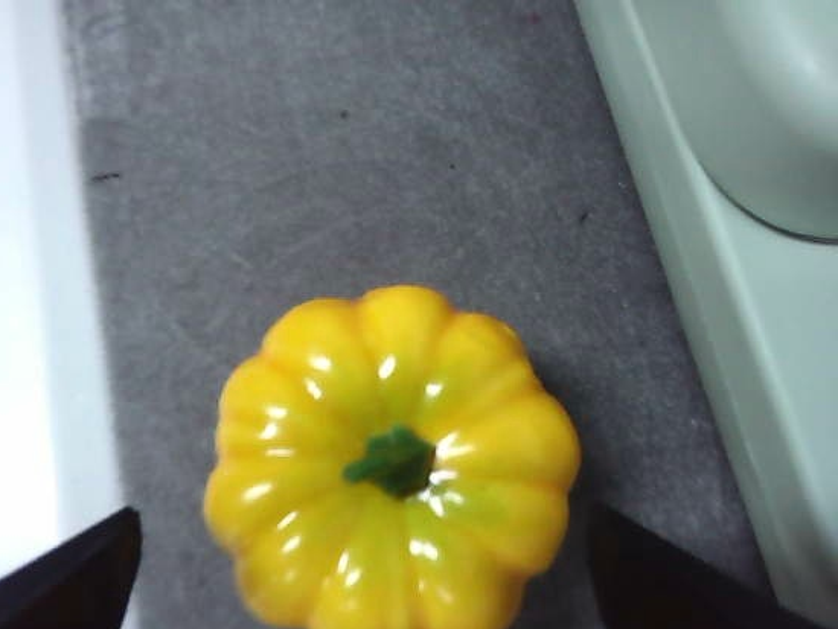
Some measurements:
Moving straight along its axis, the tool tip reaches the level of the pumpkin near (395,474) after 8 millimeters.
